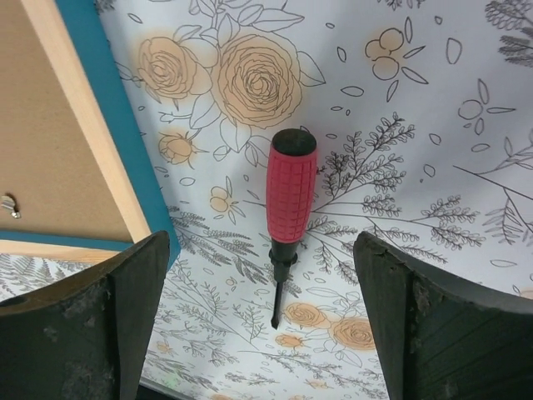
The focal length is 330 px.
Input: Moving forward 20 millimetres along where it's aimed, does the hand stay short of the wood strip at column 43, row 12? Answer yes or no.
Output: Yes.
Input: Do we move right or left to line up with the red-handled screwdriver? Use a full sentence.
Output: With respect to the fingers, the red-handled screwdriver is located on the right.
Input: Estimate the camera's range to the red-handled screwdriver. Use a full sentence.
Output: Seen from the camera, the red-handled screwdriver lies at a depth of 133 millimetres.
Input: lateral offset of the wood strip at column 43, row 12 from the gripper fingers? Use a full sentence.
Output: Centering the tool tip on the wood strip at column 43, row 12 calls for a sideways translation of 78 millimetres left.
